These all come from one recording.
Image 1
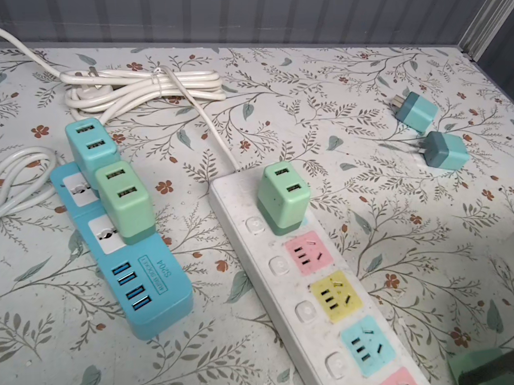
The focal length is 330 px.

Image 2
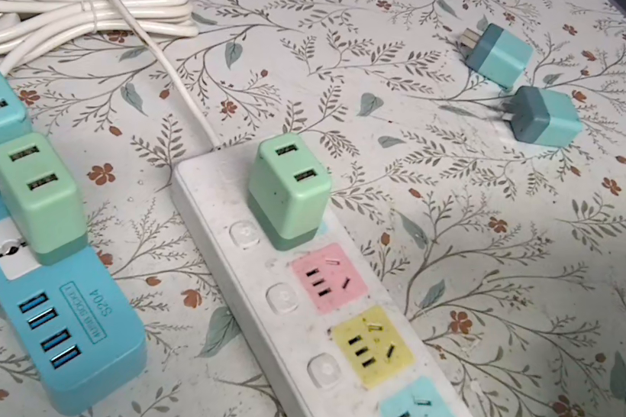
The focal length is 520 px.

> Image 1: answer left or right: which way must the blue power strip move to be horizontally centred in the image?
right
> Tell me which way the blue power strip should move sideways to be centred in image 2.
right
